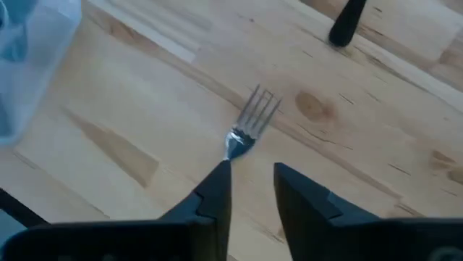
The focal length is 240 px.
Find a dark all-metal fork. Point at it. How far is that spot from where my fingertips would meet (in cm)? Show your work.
Where the fingertips would meet: at (258, 170), depth ≈ 10.9 cm
Dark all-metal fork: at (244, 133), depth ≈ 20.3 cm
Forward = object depth - fingertip depth = 20.3 - 10.9 = 9.4 cm
Right of the fingertips ≈ -0.3 cm
Down from the fingertips ≈ -1.6 cm
Total distance = √(forward² + right² + down²) = √(9.4² + (-0.3)² + (-1.6)²) = 9.5 cm
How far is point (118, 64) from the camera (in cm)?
21.4
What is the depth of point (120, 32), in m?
0.21
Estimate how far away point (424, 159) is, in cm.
18.2
